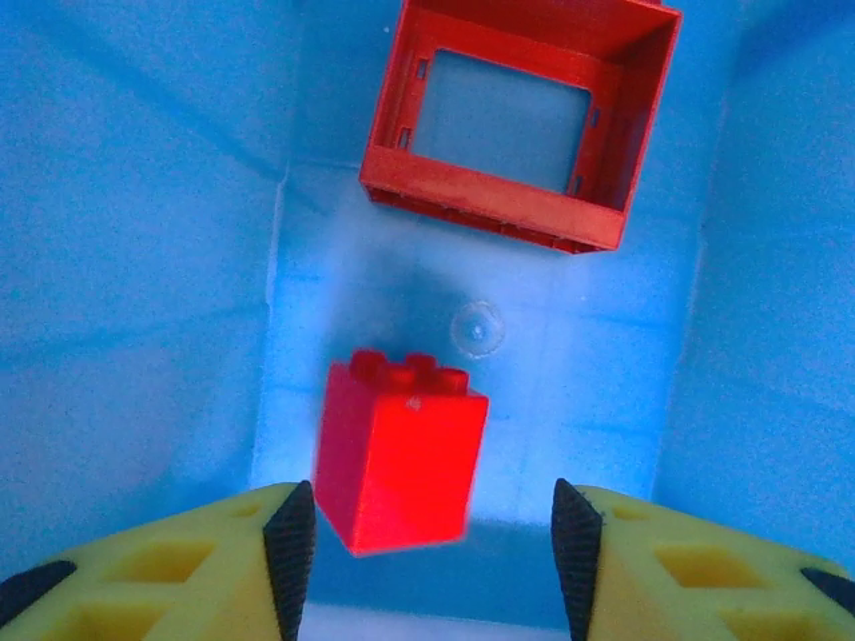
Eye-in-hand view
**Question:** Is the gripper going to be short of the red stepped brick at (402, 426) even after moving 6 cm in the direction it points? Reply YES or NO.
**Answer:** NO

